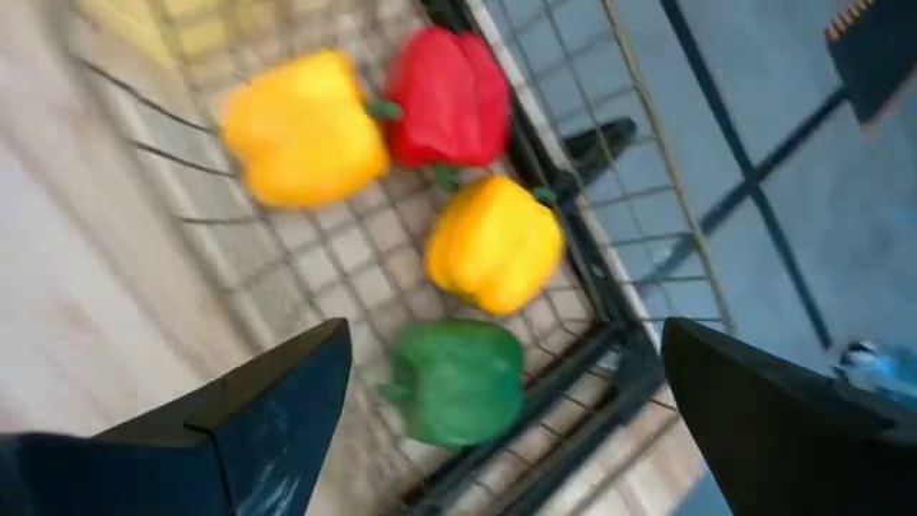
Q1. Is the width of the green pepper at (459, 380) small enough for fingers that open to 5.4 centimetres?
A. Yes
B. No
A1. B.

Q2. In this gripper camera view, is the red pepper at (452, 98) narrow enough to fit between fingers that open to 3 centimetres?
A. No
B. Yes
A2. A.

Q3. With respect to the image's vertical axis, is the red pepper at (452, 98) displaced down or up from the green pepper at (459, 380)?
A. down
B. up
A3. B.

